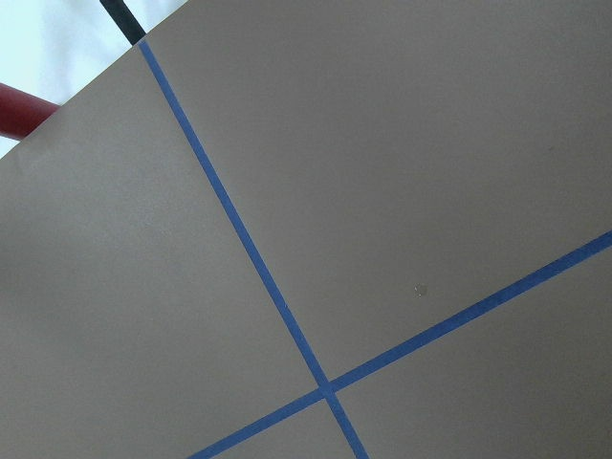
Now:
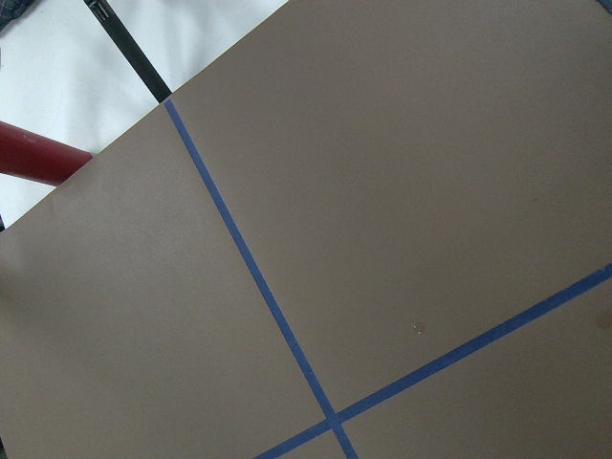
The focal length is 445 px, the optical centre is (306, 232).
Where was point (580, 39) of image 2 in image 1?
out of view
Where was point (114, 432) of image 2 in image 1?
[91, 403]
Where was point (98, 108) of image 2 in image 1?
[68, 56]
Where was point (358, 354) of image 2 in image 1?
[353, 318]
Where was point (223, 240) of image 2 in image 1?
[206, 196]
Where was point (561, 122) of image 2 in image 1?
[583, 62]
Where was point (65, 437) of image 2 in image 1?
[39, 409]
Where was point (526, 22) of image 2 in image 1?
out of view
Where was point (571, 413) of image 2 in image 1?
[584, 380]
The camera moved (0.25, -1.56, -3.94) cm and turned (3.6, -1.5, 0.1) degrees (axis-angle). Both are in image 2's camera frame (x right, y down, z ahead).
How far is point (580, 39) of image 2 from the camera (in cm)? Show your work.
Match in image 1: out of view, so can't triangulate
Depth ≈ 38.8 cm
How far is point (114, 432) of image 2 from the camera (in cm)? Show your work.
Match in image 1: (91, 403)
Lens distortion: small
Without the rotation = (91, 403) rotated by (-3.6, 1.5, -0.1) degrees = (100, 434)
Parallax in x = 100 - 114 = -14 px
Pixels from centre = 100 - 306 = -206 px
Depth = (focal length * move right - pixels from centre * move ahead) / parallax = (445 * 0.25 - (-206) * (-3.94)) / (-14) = (111.25 - 811.64) / (-14) = -700.39 / (-14) = 50.0 cm
